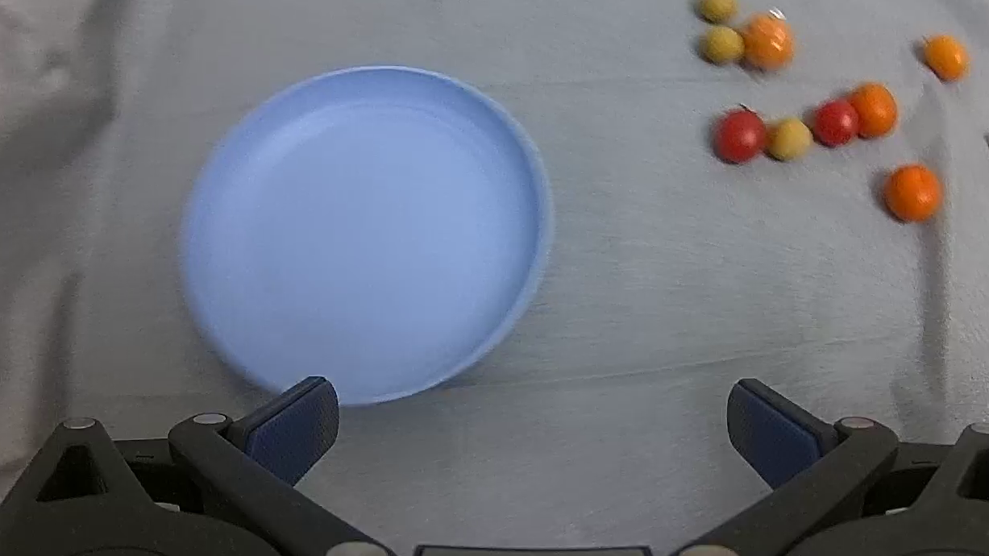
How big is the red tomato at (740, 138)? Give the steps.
Actual span ≈ 3.0 cm
Opposite edges: (725, 114), (752, 157)
Span in the image = √((752 - 725)² + (157 - 114)²) = 51 px
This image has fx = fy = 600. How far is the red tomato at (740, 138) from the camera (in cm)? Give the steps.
Depth = focal length · actual span / span in the image = 600 · 3.0 / 51 = 35.3 cm
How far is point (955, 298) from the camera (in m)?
0.307
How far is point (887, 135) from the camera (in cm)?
36.3
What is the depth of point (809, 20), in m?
0.405
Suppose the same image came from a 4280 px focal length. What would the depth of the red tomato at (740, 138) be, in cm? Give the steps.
Depth = focal length · actual span / span in the image = 4280 · 3.0 / 51 = 251.8 cm
